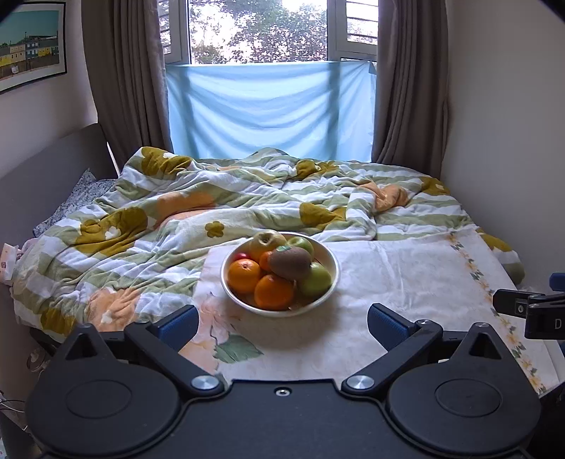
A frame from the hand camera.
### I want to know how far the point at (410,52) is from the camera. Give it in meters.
1.011

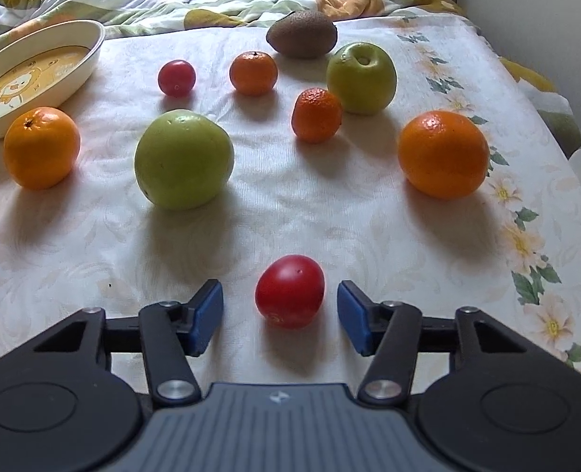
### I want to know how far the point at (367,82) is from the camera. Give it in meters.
0.214

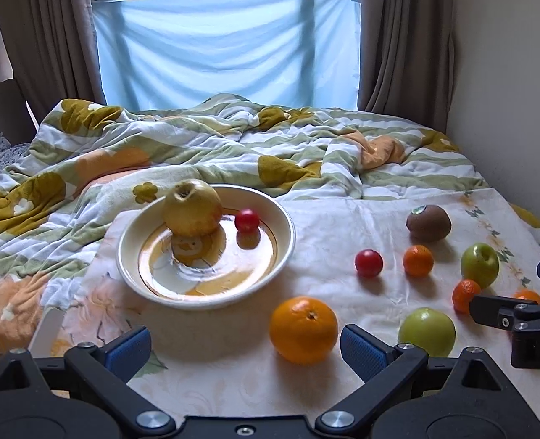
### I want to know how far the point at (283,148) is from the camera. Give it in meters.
0.995

